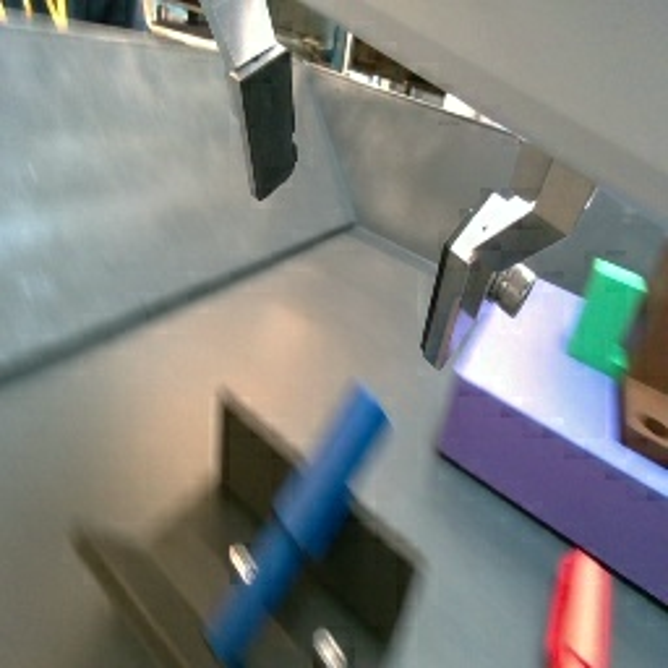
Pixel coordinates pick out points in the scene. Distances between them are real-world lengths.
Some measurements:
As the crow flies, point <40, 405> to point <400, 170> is 0.48 m.
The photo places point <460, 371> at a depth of 0.27 m.
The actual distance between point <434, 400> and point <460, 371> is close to 0.08 m.
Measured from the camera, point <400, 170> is 0.58 m away.
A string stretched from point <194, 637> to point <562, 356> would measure 0.30 m.
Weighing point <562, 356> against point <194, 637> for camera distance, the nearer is point <194, 637>.
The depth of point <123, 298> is 0.33 m.
